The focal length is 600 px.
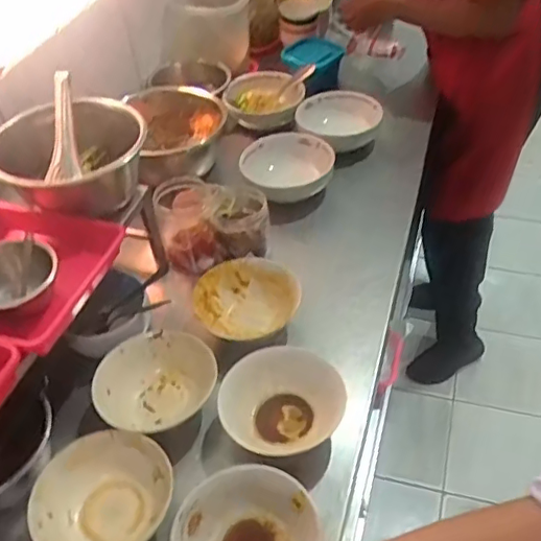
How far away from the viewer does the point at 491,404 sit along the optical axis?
1.77 metres

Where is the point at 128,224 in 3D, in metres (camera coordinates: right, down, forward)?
(-0.229, -0.074, 0.982)

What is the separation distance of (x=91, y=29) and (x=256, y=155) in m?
0.53

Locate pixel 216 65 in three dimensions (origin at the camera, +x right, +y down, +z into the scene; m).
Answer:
(-0.118, -0.452, 1.353)

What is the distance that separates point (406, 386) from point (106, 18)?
129.1 cm

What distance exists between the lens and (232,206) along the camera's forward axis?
1.06 meters

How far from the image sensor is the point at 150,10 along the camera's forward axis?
128.5 centimetres

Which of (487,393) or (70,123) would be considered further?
(487,393)

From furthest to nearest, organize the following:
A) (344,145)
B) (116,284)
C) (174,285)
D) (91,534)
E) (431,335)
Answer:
1. (431,335)
2. (344,145)
3. (174,285)
4. (116,284)
5. (91,534)

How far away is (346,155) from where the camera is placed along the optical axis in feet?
3.80

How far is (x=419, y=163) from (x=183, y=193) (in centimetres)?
60.0

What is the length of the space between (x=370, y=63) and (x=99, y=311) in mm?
934

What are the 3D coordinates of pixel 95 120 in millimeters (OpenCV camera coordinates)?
(-258, -221, 909)

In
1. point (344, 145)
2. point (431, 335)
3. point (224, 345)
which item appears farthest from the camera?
point (431, 335)

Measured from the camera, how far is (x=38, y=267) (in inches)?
30.48

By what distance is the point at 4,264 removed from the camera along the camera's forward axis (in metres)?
0.74

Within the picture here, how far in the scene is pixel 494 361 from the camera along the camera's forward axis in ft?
6.14

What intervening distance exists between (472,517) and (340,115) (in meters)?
0.96

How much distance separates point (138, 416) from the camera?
782mm

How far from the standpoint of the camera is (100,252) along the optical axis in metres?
0.82

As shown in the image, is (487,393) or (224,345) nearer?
(224,345)

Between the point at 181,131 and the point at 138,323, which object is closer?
the point at 138,323

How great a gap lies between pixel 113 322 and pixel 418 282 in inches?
50.92
